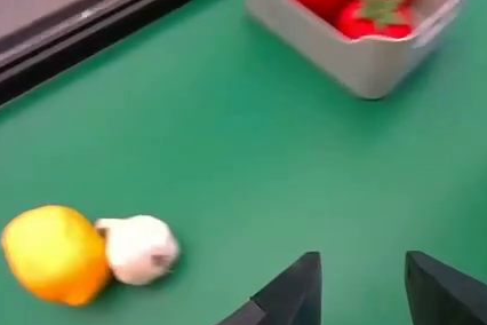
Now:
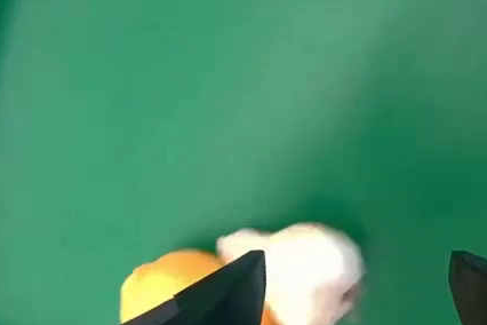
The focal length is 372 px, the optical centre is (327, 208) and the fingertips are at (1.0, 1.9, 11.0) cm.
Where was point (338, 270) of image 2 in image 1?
[158, 242]
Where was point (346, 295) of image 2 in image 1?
[159, 260]
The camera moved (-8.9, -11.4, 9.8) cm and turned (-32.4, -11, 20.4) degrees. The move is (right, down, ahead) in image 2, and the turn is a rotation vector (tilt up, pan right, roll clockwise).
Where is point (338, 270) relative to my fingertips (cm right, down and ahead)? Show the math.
In image 1: (158, 242)
Lens distortion: small
With the camera's turn undone = (158, 242) rotated by (32.4, 11, -20.4) degrees = (214, 75)
Disparity in y = 75 − 270 = -195 px
Pixels from centre = 75 − 208 = -133 px
Depth = (focal length × move down − pixels from centre × move ahead) / disparity = (372 × (-11.4) − (-133) × 9.8) / (-195) = (-4240.8 − (-1303.4)) / (-195) = -2937.4 / (-195) = 15.1 cm
Right of the camera = (x − centre x) × depth / focal length = (338 − 327) × 15.1 / 372 = 0.4 cm
Down from the camera = (y − centre y) × depth / focal length = (270 − 208) × 15.1 / 372 = 2.5 cm
Offset = (right, down, depth) − fingertips = (0.4, 2.5, 15.1) − (1.0, 1.9, 11.0) = (-0.6, 0.6, 4.1) cm
Between the fingers? no
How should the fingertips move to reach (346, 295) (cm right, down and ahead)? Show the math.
In image 1: (159, 260)
Lens distortion: small
With the camera's turn undone = (159, 260) rotated by (32.4, 11, -20.4) degrees = (224, 92)
Disparity in y = 92 − 295 = -203 px
Pixels from centre = 92 − 208 = -116 px
Depth = (focal length × move down − pixels from centre × move ahead) / disparity = (372 × (-11.4) − (-116) × 9.8) / (-203) = (-4240.8 − (-1136.8)) / (-203) = -3104 / (-203) = 15.3 cm
Right of the camera = (x − centre x) × depth / focal length = (346 − 327) × 15.3 / 372 = 0.8 cm
Down from the camera = (y − centre y) × depth / focal length = (295 − 208) × 15.3 / 372 = 3.6 cm
Offset = (right, down, depth) − fingertips = (0.8, 3.6, 15.3) − (1.0, 1.9, 11.0) = (-0.2, 1.7, 4.3) cm
Between the fingers? no
